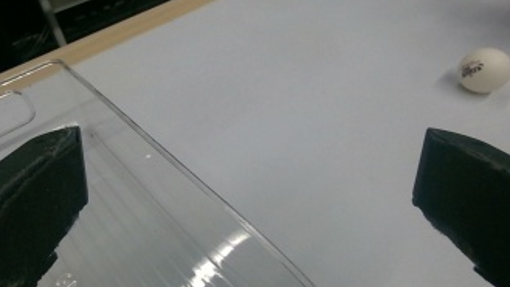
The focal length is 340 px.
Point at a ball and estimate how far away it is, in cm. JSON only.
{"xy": [485, 70], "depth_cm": 28.9}
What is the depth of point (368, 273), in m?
0.204
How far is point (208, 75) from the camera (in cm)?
37.5
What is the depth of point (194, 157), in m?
0.286
